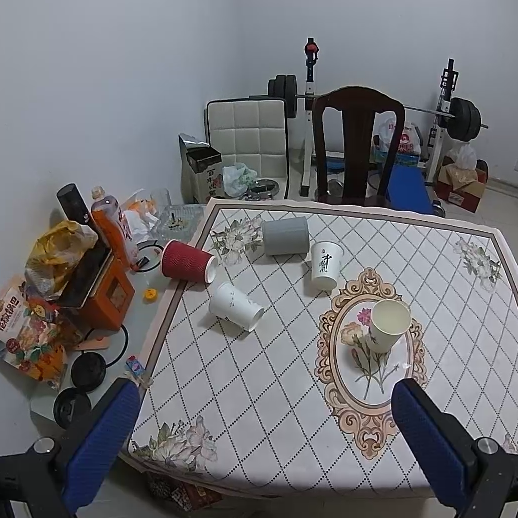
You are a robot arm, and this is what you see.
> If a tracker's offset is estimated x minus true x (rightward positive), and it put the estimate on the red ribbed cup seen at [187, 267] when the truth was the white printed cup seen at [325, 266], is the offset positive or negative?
negative
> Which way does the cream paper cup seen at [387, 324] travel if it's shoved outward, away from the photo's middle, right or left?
right
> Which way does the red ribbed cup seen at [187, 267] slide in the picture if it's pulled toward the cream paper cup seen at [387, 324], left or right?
right
